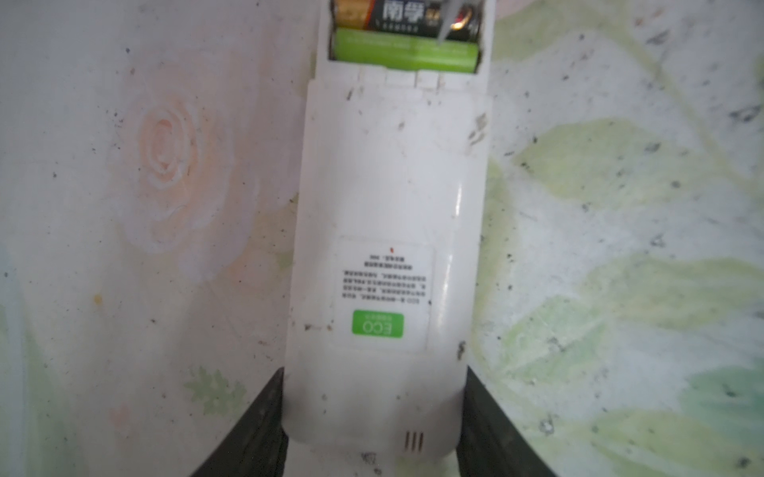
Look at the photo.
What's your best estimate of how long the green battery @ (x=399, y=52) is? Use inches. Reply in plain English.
Tip to tip, the green battery @ (x=399, y=52) measures about 1.7 inches.
